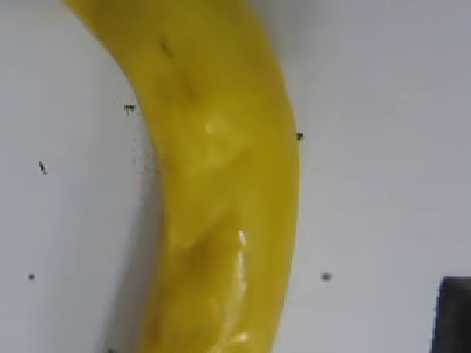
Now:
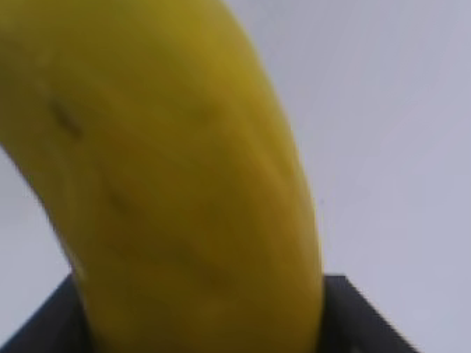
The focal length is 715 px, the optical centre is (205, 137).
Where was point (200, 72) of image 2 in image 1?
moved
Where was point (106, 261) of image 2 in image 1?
moved
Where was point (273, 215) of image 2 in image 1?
moved
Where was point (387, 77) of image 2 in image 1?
out of view
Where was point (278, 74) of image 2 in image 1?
out of view
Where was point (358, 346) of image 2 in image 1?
on the gripper
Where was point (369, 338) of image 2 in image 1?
on the gripper
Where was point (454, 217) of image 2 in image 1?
out of view
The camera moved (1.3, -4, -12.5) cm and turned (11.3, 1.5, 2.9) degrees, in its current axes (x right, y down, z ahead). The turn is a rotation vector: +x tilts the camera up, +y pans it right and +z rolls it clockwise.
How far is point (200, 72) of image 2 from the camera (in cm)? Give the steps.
Match in image 1: it moved, so can't triangulate
Estimated depth ≈ 8.3 cm
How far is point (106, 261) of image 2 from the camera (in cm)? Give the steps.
Match in image 1: it moved, so can't triangulate
Estimated depth ≈ 8.7 cm
